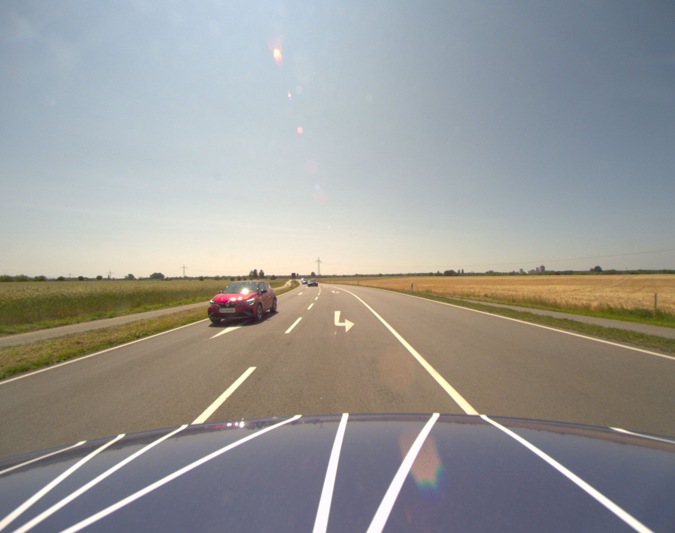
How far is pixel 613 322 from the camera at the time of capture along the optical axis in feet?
35.5

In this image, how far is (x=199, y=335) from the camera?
28.2ft

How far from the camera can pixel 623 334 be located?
8406mm

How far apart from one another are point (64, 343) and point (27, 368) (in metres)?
3.12

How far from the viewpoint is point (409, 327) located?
840cm

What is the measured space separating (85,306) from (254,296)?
10553mm

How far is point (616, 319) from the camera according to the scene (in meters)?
11.0

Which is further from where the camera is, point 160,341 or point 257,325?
point 257,325

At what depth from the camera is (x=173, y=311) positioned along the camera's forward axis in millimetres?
16850

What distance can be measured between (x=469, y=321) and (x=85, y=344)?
11.9m

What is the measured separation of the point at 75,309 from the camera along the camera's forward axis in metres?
13.9

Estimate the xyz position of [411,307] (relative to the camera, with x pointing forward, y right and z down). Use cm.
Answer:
(1320, 373, 210)

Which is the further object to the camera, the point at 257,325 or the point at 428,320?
the point at 257,325

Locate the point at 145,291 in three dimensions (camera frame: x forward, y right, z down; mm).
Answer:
(18756, -13072, 1751)

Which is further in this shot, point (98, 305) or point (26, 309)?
point (98, 305)

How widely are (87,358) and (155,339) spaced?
197 cm

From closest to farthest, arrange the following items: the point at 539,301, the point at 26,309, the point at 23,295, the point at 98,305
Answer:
the point at 26,309 < the point at 23,295 < the point at 98,305 < the point at 539,301

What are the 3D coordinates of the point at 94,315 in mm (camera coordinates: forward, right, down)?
(13938, -12284, 2512)

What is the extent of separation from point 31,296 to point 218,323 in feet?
33.8

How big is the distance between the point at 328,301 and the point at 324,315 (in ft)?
21.6

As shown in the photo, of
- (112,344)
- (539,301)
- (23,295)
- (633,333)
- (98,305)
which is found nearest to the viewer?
(112,344)

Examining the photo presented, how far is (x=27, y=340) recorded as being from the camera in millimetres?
9329

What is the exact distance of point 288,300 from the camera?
20.4 metres
